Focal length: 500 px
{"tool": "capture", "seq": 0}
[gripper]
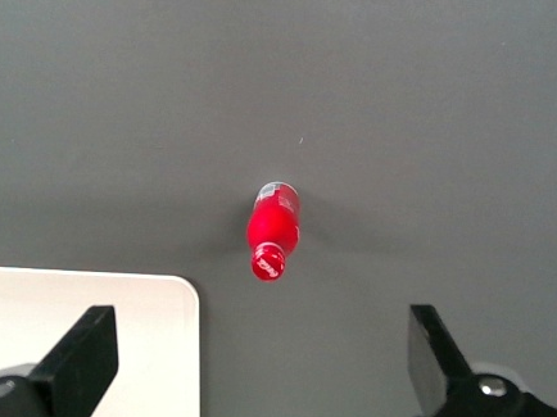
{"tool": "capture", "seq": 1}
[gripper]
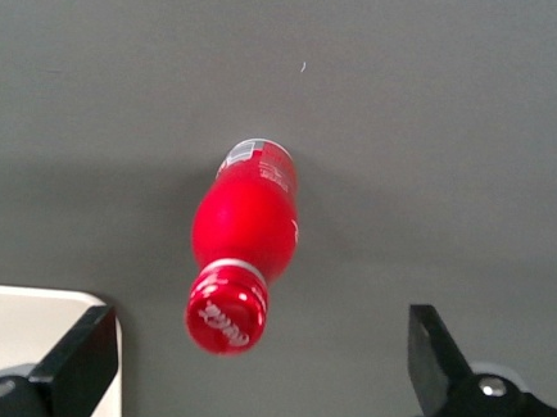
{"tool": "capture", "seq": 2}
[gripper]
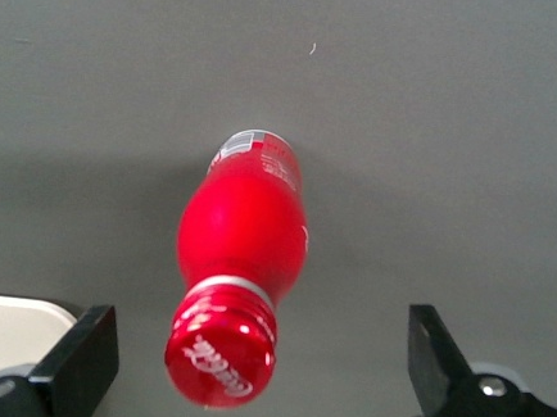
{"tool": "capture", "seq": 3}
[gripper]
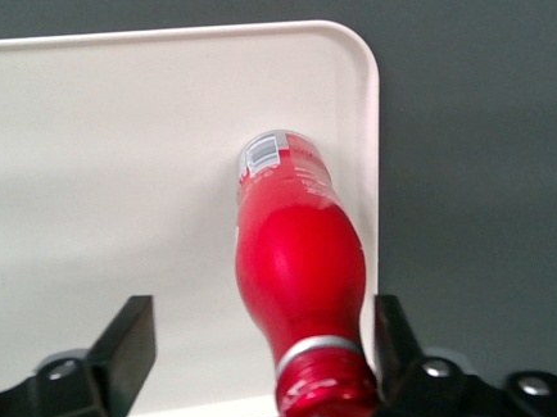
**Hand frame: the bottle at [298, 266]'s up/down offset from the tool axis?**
0.5 in up

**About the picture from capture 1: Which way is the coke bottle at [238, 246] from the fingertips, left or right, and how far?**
0.4 in left

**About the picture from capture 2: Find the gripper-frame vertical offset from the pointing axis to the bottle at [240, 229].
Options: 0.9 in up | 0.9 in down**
0.9 in up

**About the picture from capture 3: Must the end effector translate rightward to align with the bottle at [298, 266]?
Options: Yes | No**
Yes

